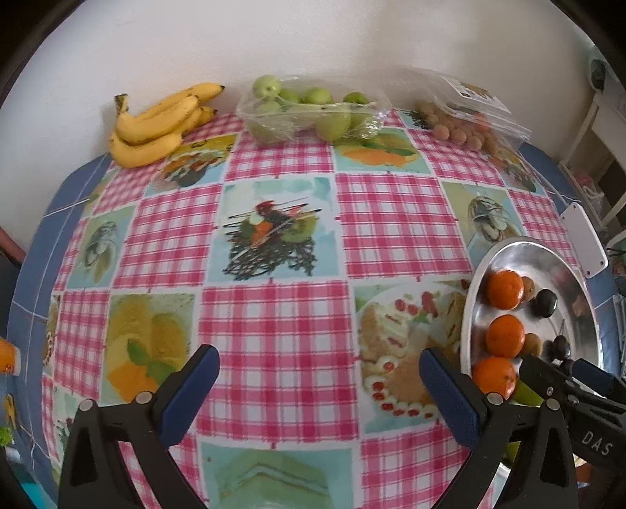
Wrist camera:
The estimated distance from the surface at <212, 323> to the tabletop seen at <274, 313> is 5.3cm.
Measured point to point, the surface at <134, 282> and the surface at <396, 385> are 26.0cm apart.
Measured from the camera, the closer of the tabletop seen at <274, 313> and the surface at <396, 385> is the surface at <396, 385>.
